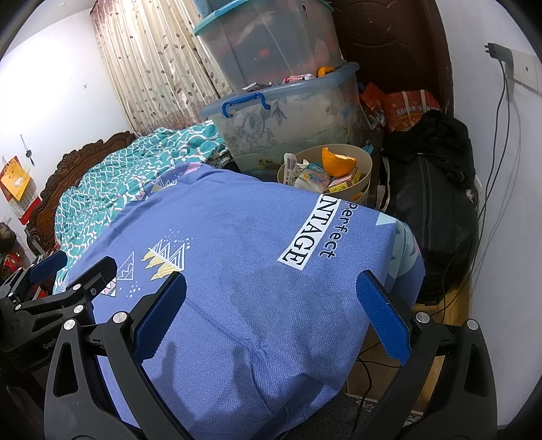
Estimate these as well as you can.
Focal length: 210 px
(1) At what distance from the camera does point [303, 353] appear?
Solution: 16.4 centimetres
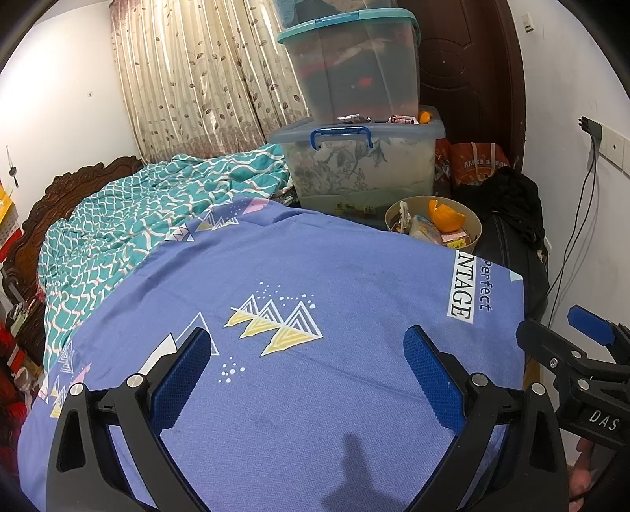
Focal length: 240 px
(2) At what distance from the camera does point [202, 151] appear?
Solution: 155.4 centimetres
